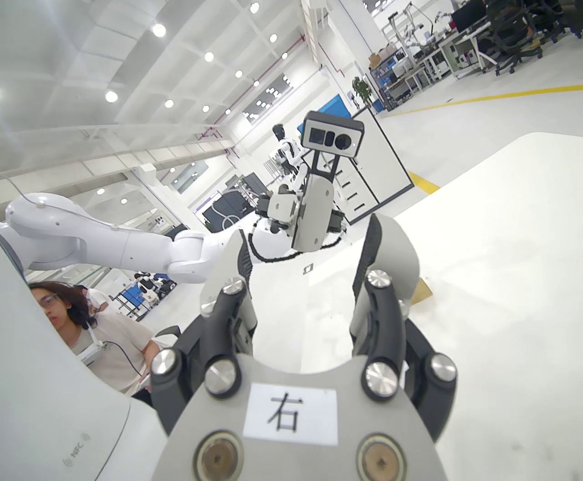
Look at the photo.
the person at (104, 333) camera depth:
2.9 feet
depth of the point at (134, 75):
13.2 feet
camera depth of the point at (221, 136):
23.1 feet
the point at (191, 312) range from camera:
11.7 feet
